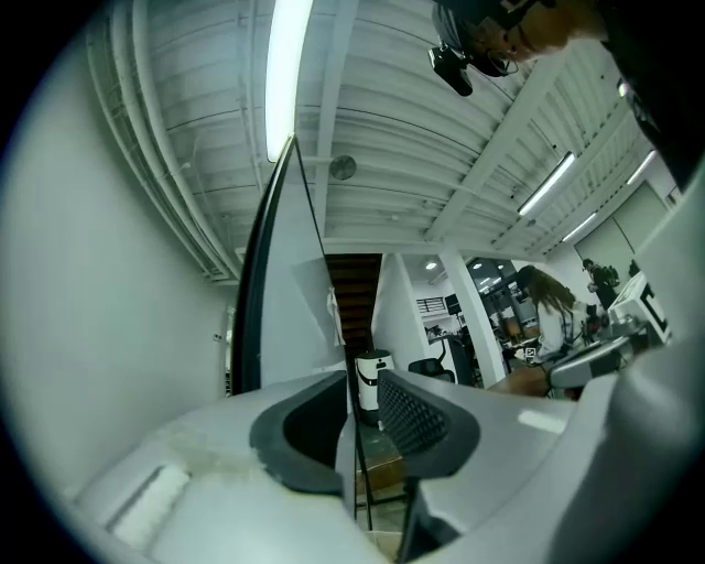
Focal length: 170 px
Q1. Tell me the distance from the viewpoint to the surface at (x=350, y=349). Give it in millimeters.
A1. I'd say 3212 mm.

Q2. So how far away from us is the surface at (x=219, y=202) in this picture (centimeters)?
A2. It's about 139.7 cm away.

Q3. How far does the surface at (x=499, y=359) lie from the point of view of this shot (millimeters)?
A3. Roughly 1634 mm from the viewpoint.

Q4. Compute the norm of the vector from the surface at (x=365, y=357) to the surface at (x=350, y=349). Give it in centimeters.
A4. ~100.7 cm

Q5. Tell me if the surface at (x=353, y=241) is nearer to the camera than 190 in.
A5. Yes

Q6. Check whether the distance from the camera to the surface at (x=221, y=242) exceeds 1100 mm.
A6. Yes

